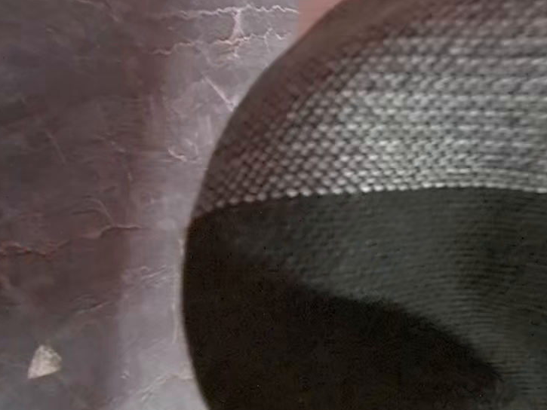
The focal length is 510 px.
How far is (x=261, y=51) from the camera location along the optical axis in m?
0.229

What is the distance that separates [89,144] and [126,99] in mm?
19

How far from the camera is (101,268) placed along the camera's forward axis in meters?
0.176

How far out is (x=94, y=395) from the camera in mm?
171

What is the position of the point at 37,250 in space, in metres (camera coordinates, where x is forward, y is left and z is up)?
(0.164, 0.061, -0.013)

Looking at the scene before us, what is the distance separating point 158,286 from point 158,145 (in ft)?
0.145

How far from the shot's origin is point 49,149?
168 millimetres

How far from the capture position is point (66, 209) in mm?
170

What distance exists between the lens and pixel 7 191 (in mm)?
160

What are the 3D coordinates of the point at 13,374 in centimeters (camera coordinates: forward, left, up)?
(15.7, 6.6, -4.4)

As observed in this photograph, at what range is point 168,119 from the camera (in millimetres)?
195

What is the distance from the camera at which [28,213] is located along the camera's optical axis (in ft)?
0.535

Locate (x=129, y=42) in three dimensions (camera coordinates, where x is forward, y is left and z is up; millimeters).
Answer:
(187, 41, 46)

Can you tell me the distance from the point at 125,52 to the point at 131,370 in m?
0.094

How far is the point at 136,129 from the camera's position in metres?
0.187
